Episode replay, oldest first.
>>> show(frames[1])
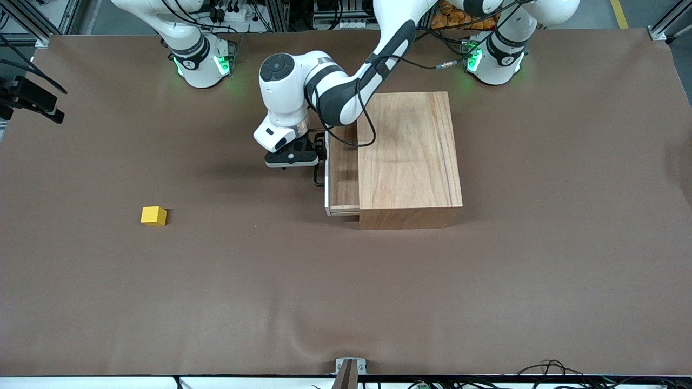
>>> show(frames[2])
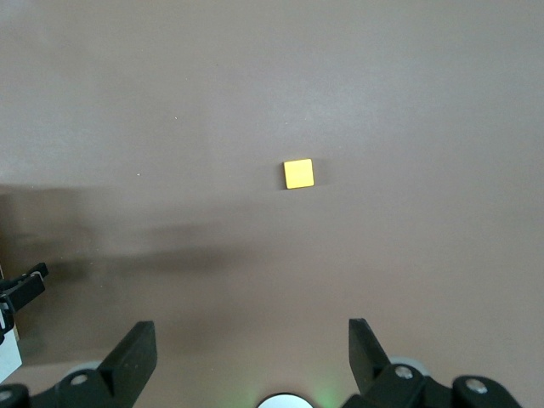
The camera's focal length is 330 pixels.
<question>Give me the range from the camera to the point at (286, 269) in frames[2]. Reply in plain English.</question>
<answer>Estimated at 69.4 cm.</answer>
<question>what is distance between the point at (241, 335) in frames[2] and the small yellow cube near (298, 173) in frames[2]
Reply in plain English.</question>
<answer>Close to 37.6 cm.</answer>
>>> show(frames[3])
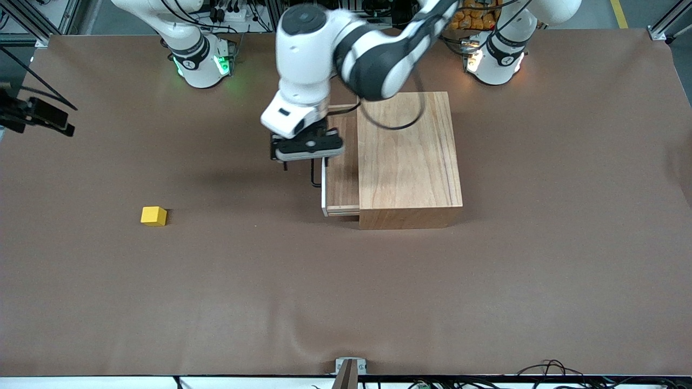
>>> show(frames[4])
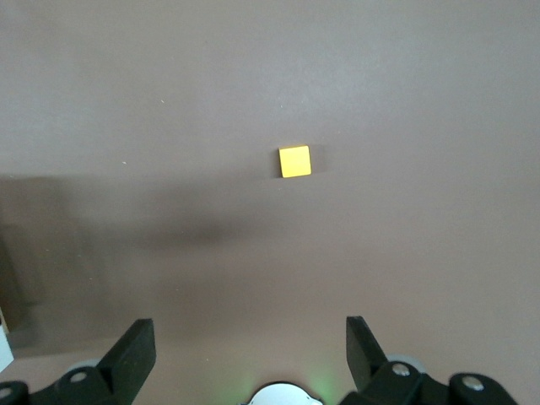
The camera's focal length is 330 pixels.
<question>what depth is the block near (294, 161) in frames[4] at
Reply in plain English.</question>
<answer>58.5 cm or so.</answer>
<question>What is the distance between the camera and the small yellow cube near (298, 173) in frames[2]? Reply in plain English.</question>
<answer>About 63.2 cm.</answer>
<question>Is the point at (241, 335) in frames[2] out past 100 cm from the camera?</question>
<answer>nope</answer>
